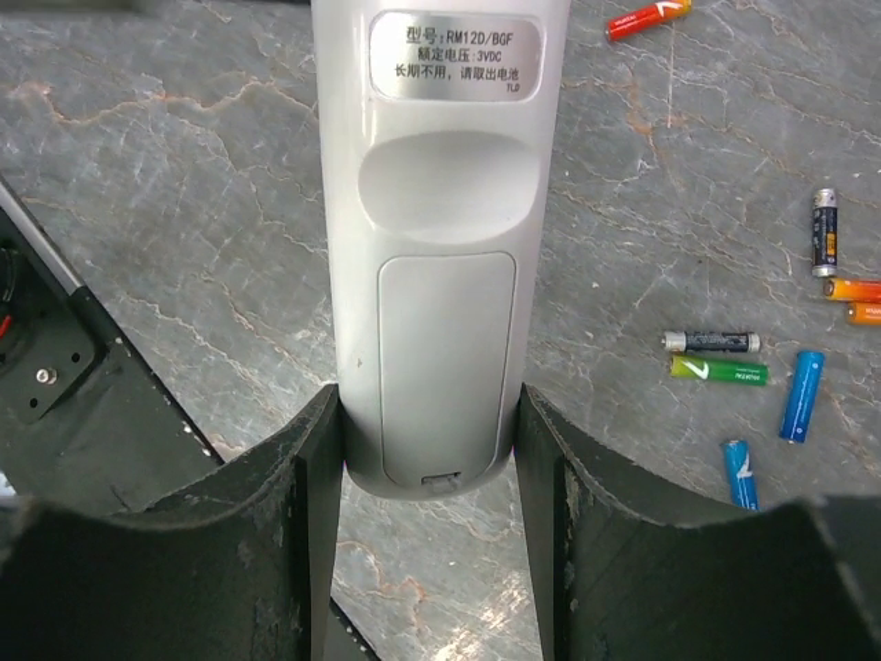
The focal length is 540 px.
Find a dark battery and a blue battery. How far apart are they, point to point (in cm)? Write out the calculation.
Dark battery: pixel (823, 200), depth ≈ 25.3 cm
Blue battery: pixel (808, 368), depth ≈ 24.6 cm
Offset across the image ≈ 8.0 cm
Depth offset = 25.3 - 24.6 = 0.7 cm
Total distance = √(offset across the image² + depth offset²) = √(8.0² + 0.7²) = 8.0 cm
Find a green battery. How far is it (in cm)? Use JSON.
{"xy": [686, 365], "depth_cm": 25.7}
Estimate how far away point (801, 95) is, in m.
0.269
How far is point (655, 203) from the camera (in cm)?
27.8
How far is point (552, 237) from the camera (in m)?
0.287
